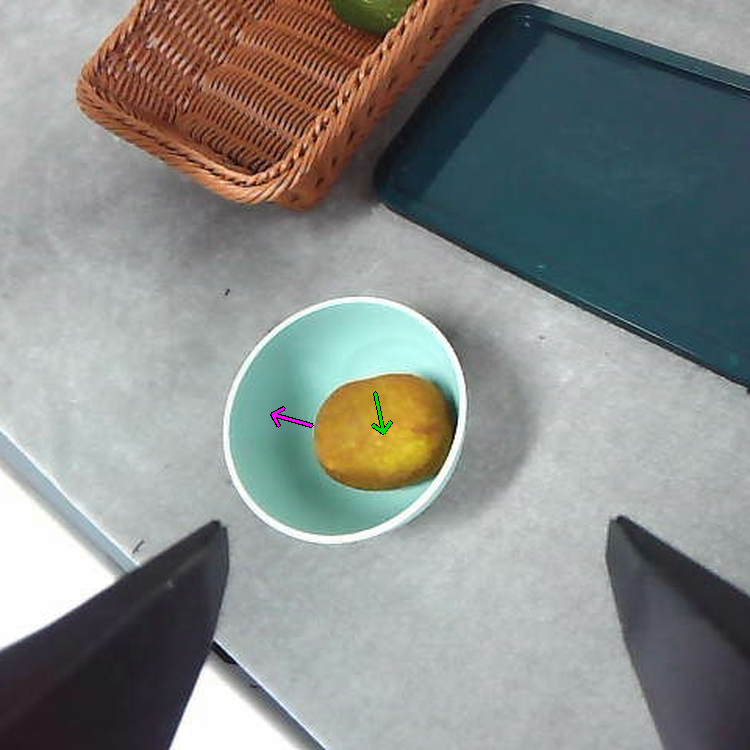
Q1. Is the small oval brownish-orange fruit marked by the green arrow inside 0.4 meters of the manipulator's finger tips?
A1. Yes.

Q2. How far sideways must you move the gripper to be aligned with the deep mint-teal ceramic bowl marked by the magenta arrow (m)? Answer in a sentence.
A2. Measured sideways from the fingers, the position of the deep mint-teal ceramic bowl marked by the magenta arrow is 0.073 meters left.

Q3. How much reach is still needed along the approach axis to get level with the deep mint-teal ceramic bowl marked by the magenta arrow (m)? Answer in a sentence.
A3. Measured along the approach axis, the fingertips are short of the deep mint-teal ceramic bowl marked by the magenta arrow by 0.218 meters.

